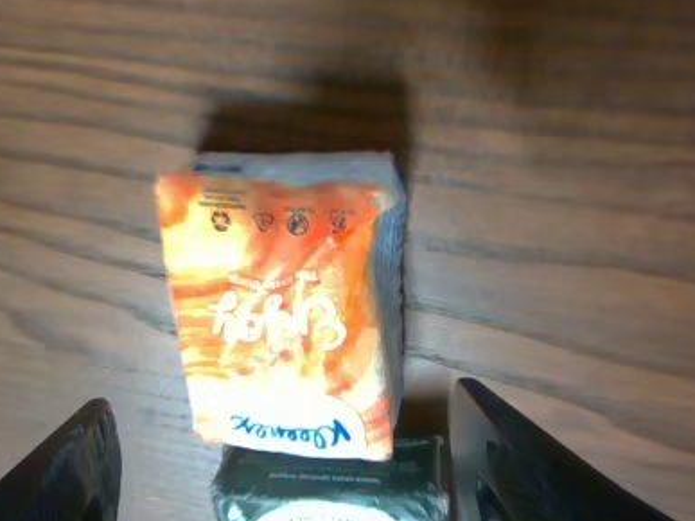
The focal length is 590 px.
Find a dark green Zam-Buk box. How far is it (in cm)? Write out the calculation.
Location: (300, 505)
Edge pixels: (212, 494), (446, 494)
Size in the image = 446 - 212 = 234 px
Real size ≈ 6.2 cm
Distance = focal length * real size / size in the image = 590 * 6.2 / 234 = 15.6 cm
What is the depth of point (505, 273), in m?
0.148
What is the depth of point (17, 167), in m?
0.170
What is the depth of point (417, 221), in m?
0.149
